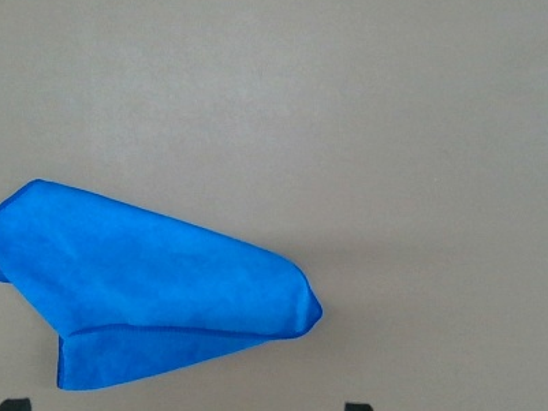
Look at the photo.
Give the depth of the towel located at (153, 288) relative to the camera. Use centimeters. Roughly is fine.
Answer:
55
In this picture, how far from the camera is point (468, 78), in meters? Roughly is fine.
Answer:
0.57
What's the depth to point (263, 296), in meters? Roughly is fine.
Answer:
0.56
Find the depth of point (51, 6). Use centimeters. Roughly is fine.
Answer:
51
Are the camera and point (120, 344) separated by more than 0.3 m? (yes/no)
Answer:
yes
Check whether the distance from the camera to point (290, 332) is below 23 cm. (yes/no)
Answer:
no
